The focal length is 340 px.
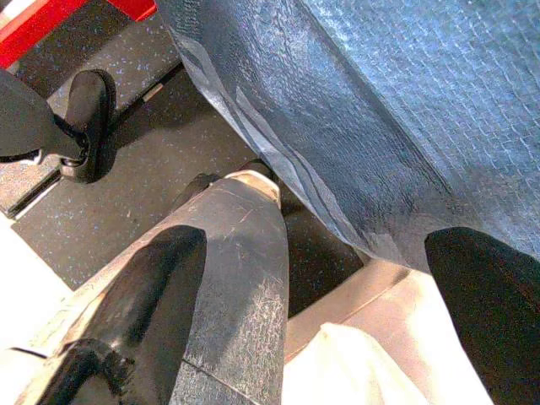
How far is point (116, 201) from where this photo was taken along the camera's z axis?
628mm

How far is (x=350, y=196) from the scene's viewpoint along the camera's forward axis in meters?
0.199

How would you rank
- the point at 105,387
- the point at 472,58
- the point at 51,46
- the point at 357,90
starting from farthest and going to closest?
the point at 51,46 → the point at 357,90 → the point at 472,58 → the point at 105,387

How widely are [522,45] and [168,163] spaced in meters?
0.592

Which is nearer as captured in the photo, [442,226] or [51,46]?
[442,226]

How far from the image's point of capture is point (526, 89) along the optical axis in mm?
79

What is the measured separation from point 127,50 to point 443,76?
23.67 inches

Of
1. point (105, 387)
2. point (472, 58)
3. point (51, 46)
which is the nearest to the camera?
point (105, 387)

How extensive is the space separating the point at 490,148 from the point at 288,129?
0.374ft

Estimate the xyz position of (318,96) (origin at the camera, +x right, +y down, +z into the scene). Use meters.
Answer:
(0.020, -0.042, 0.140)

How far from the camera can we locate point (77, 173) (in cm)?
59.1

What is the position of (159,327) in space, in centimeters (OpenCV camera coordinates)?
(-2.2, 2.5, 6.6)

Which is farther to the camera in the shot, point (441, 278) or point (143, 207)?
point (143, 207)

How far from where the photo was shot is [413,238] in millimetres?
178

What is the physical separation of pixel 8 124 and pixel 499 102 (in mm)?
403

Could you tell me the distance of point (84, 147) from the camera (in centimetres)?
57.6

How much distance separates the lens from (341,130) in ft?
0.483

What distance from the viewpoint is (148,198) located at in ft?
2.063

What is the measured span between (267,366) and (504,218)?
92 mm

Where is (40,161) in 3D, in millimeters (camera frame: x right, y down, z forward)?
(-271, -44, 400)

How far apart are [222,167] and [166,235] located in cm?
54.2

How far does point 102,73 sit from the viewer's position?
1.901 feet
